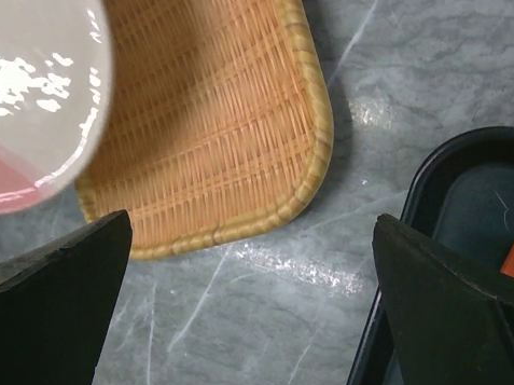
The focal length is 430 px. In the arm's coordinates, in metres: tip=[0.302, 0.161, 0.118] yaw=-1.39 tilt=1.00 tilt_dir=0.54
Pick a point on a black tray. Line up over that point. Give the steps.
Black tray: pixel (474, 191)
Spot straight below the gripper: (345, 208)
Error right in the image ≈ 0.067 m
Error up in the image ≈ 0.010 m
Image right, in the arm's axes = (cos(yaw), sin(yaw)) = (cos(-1.39), sin(-1.39)) = (0.180, -0.984)
Image up, in the arm's axes = (-sin(yaw), cos(yaw)) = (0.984, 0.180)
Move = error right · image right + error up · image up = 0.067 · (0.180, -0.984) + 0.010 · (0.984, 0.180) = (0.022, -0.064) m
Target = tip + move = (0.302, 0.161) + (0.022, -0.064) = (0.324, 0.097) m
Length of the move = √(0.022² + (-0.064)²) = 0.068 m
Lined up before moving (within 0.02 m)? 0.068 ≥ 0.02, so no
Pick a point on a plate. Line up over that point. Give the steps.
Plate: pixel (12, 43)
Spot straight below the gripper: (345, 208)
Error right in the image ≈ -0.168 m
Error up in the image ≈ 0.096 m
Image right, in the arm's axes = (cos(yaw), sin(yaw)) = (cos(-1.39), sin(-1.39)) = (0.180, -0.984)
Image up, in the arm's axes = (-sin(yaw), cos(yaw)) = (0.984, 0.180)
Move = error right · image right + error up · image up = -0.168 · (0.180, -0.984) + 0.096 · (0.984, 0.180) = (0.064, 0.183) m
Target = tip + move = (0.302, 0.161) + (0.064, 0.183) = (0.366, 0.344) m
Length of the move = √(0.064² + 0.183²) = 0.194 m
Lined up before moving (within 0.02 m)? 0.194 ≥ 0.02, so no
